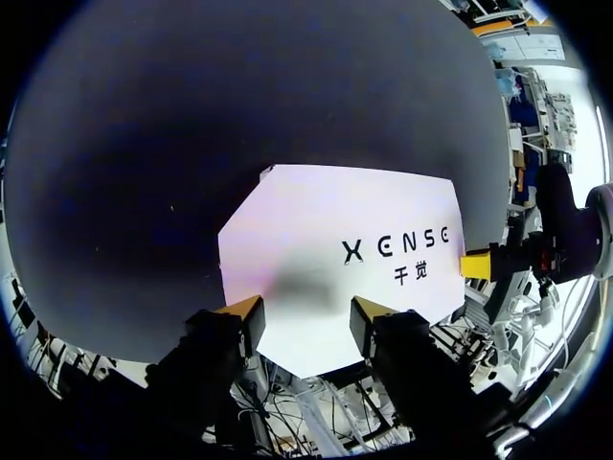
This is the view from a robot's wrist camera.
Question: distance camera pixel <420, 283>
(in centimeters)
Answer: 14.6

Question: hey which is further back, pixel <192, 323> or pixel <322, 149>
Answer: pixel <322, 149>

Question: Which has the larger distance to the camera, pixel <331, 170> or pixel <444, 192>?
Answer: pixel <444, 192>

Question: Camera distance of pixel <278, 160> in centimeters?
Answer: 15.7

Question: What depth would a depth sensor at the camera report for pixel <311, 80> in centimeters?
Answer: 14.8

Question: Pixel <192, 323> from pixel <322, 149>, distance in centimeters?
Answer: 15.8

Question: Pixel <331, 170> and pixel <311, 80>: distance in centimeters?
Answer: 9.4

